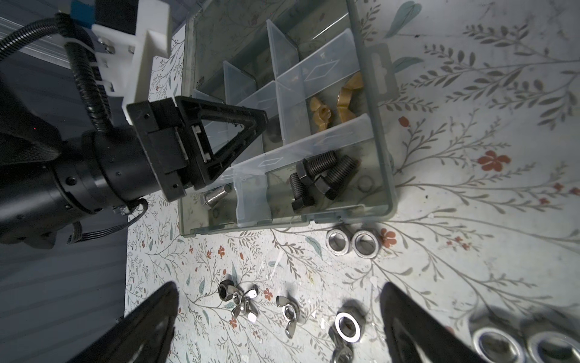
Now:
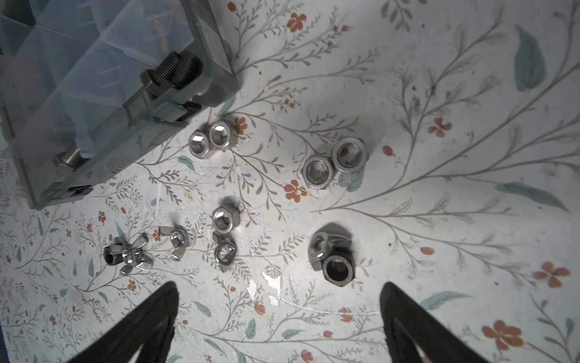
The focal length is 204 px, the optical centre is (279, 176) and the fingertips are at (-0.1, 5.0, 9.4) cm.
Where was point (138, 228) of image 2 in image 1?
[251, 278]
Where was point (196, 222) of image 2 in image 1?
[311, 304]
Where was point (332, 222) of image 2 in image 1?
out of view
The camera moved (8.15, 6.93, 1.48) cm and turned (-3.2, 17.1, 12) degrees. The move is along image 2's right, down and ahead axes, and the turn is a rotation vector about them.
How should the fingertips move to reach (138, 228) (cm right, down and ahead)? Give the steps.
Same point in image 1: (251, 278)
Lens distortion: small
Without the rotation = (251, 278) rotated by (3.2, -17.1, -12) degrees = (209, 281)
Disparity in x = 209 − 138 = 71 px
Pixels from centre = 209 − 279 = -70 px
Depth = (focal length × move right − pixels from centre × move ahead) / disparity = (204 × 8.15 − (-70) × 1.48) / 71 = (1662.6 − (-103.6)) / 71 = 1766.2 / 71 = 24.9 cm
Right of the camera ≈ -17.2 cm
Down from the camera ≈ 5.9 cm
From the fingertips = (right, down, depth) − fingertips = (-17.2, 5.9, 24.9) − (-0.1, 5.0, 9.4) = (-17.1, 0.9, 15.5) cm
Between the fingers? no
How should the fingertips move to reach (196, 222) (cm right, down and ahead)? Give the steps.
Same point in image 1: (311, 304)
Lens distortion: small
Without the rotation = (311, 304) rotated by (3.2, -17.1, -12) degrees = (274, 284)
Disparity in x = 274 − 196 = 78 px
Pixels from centre = 274 − 279 = -5 px
Depth = (focal length × move right − pixels from centre × move ahead) / disparity = (204 × 8.15 − (-5) × 1.48) / 78 = (1662.6 − (-7.4)) / 78 = 1670 / 78 = 21.4 cm
Right of the camera ≈ -8.7 cm
Down from the camera ≈ 4.5 cm
From the fingertips = (right, down, depth) − fingertips = (-8.7, 4.5, 21.4) − (-0.1, 5.0, 9.4) = (-8.6, -0.5, 12.0) cm
Between the fingers? no
